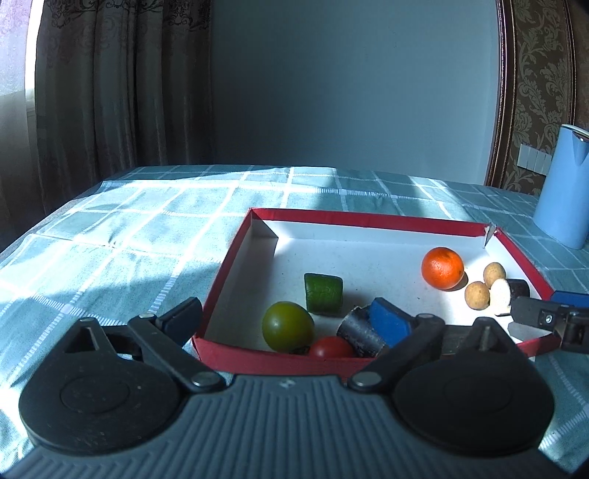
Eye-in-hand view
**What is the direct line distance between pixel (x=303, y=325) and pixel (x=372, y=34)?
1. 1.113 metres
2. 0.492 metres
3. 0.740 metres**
1

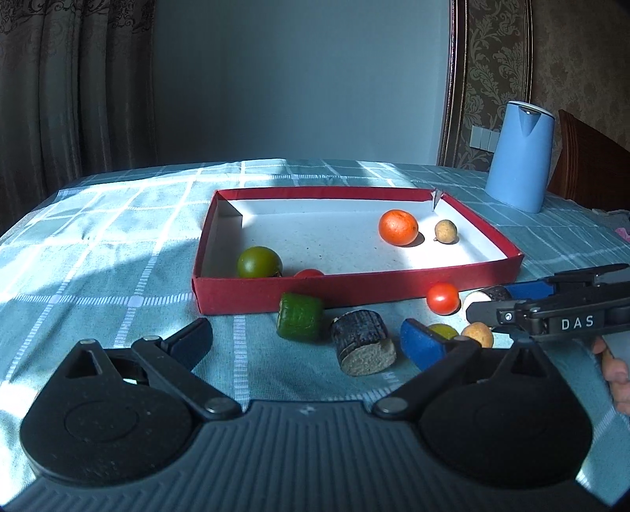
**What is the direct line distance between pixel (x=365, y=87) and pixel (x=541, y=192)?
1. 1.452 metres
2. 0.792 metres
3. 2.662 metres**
2

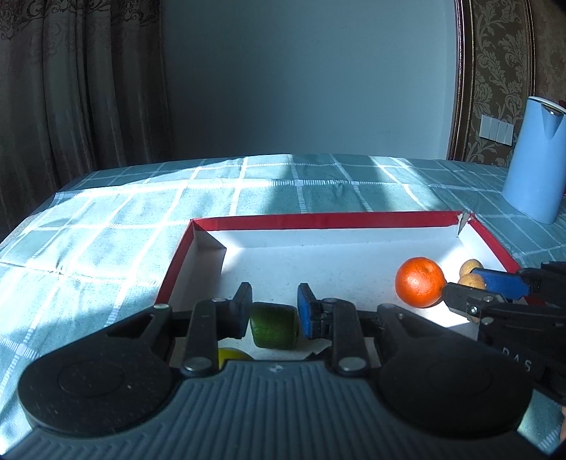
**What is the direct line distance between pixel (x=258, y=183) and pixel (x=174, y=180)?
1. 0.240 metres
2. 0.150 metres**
2

